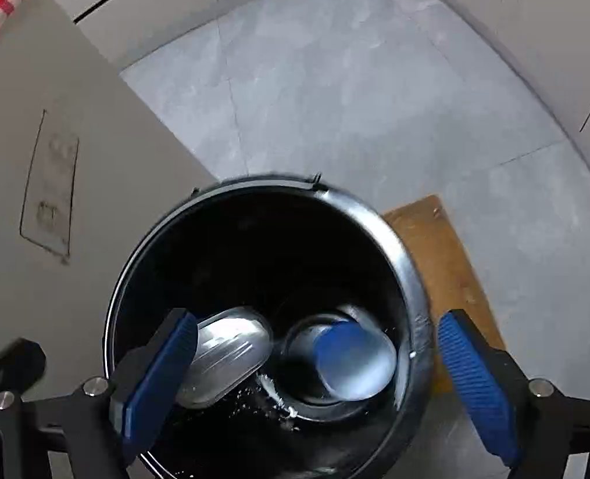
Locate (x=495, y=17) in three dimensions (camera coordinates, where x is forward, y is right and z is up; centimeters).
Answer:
(85.9, 64.6, 71.5)

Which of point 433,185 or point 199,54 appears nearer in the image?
point 433,185

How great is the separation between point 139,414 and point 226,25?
1798 mm

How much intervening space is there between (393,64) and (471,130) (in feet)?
1.259

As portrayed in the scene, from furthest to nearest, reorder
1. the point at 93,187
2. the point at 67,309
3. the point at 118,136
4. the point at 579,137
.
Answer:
the point at 579,137, the point at 118,136, the point at 93,187, the point at 67,309

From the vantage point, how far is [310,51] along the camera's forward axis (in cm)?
124.6

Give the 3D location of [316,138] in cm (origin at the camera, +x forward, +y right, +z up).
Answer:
(109.0, 6.6, 31.7)

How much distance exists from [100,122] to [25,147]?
0.651 feet

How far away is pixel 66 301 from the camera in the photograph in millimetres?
337

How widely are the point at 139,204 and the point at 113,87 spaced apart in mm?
240

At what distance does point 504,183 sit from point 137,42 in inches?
70.29

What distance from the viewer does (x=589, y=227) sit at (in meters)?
0.735

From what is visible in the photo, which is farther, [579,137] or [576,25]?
[579,137]

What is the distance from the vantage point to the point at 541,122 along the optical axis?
87.0 centimetres

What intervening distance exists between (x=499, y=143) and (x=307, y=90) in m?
0.669

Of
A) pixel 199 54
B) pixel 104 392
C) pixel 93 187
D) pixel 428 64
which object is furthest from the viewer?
pixel 199 54

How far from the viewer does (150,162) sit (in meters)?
0.647

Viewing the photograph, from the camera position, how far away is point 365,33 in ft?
3.930

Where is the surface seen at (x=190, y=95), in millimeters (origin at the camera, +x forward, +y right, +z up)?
(1356, -442, 591)

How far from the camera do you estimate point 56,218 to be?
36.1 centimetres

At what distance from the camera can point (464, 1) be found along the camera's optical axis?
98.3 cm

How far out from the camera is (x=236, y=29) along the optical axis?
1449 millimetres

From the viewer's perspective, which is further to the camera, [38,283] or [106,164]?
[106,164]
